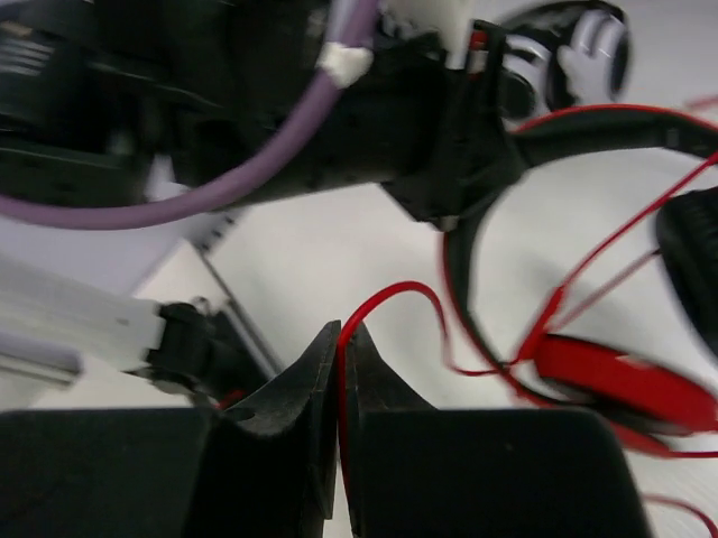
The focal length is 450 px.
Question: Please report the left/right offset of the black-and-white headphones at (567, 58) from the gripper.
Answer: Right: 7.7 inches

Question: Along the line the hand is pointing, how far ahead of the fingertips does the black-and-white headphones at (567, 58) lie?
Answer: 12.8 inches

